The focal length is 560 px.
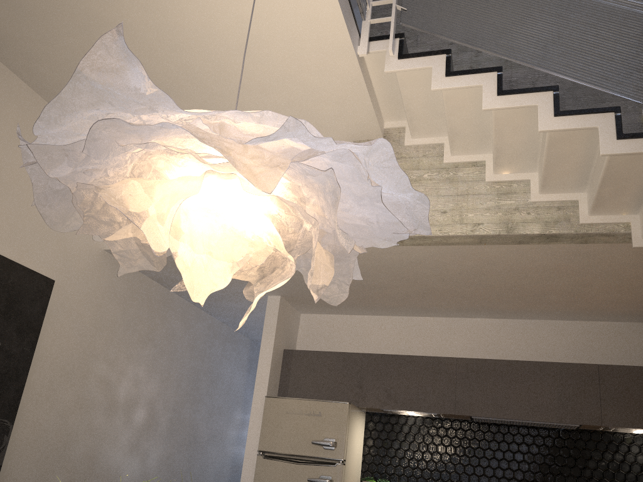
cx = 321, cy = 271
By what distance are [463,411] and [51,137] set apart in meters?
4.42

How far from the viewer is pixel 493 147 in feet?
11.7

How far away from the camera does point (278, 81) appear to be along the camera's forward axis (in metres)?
3.78

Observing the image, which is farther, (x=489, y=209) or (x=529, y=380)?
(x=529, y=380)

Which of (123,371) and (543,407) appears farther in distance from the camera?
(123,371)

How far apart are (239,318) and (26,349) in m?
2.90

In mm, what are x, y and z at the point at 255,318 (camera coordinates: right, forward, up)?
(-786, 6657, -562)

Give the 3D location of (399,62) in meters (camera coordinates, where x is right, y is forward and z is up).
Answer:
(0.48, 3.44, 1.29)

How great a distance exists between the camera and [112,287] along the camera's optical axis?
5.05m

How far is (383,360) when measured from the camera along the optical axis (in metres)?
5.41

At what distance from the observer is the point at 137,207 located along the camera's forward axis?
4.44ft

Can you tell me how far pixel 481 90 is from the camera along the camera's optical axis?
10.9ft

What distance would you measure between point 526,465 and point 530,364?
0.92m

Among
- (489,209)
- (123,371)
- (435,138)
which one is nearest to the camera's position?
(489,209)

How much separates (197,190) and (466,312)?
4.56 metres

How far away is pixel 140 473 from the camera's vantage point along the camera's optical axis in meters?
5.44

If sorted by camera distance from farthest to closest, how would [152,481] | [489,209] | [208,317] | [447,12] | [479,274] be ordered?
[208,317]
[152,481]
[479,274]
[489,209]
[447,12]

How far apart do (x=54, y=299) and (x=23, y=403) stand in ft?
2.66

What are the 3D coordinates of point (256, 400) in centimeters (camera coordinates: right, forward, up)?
(-62, 534, -123)

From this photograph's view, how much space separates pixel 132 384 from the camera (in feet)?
17.5

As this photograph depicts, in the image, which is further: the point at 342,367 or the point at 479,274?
the point at 342,367

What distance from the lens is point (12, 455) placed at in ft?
13.1

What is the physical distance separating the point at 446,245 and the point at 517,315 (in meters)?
1.83
